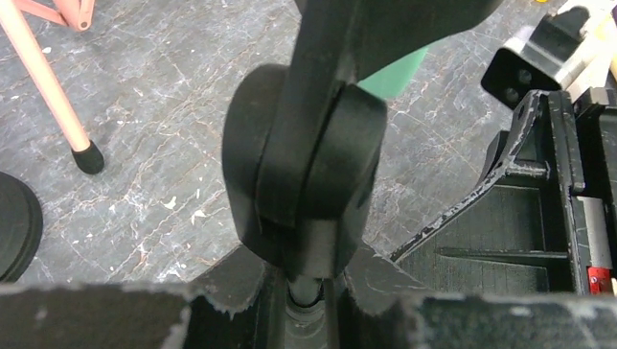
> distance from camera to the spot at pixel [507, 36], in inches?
About 16.9 in.
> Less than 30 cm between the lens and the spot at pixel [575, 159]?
Yes.
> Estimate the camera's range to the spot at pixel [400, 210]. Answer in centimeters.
About 34.6 cm.
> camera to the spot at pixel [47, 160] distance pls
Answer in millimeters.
About 345 mm.
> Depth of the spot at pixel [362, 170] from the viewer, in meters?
About 0.066 m.
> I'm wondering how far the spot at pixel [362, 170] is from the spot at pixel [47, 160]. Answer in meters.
About 0.359 m.
